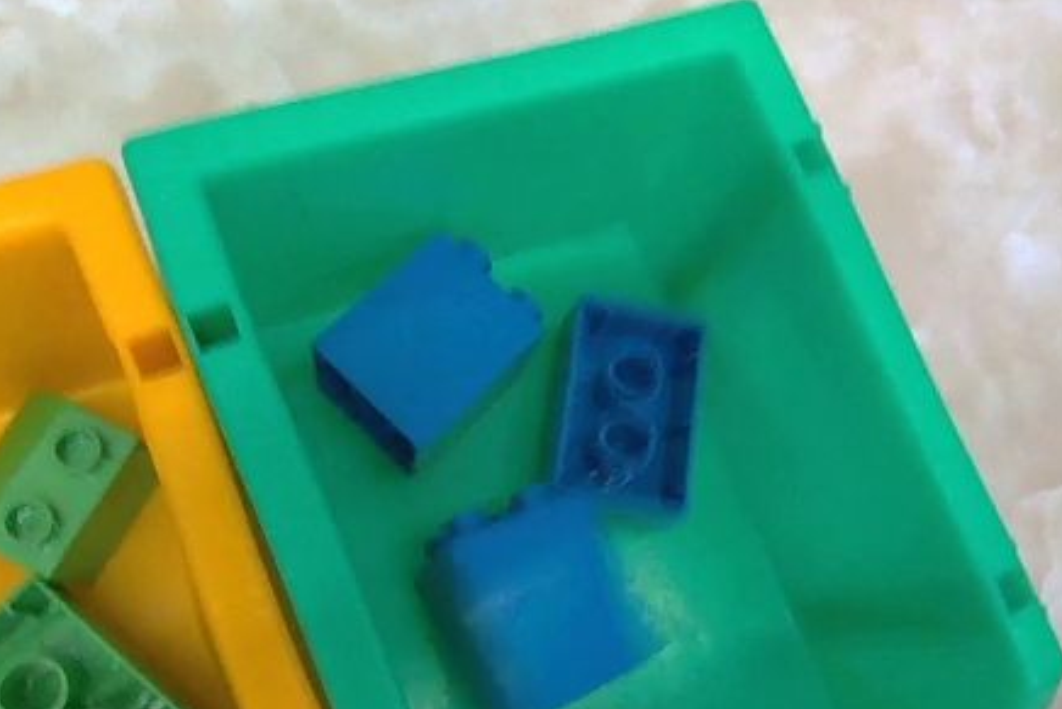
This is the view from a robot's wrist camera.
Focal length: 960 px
### Is it true or false that the blue lego seen at (439, 335) lies on the side of the green lego brick seen at (64, 481) opposite the right?
a. false b. true
a.

### Which direction, right or left from the camera's perspective, does the green lego brick seen at (64, 481) travel if someone pushes it directly toward the small blue studded plastic brick seen at (524, 585)?
a. left b. right
b.

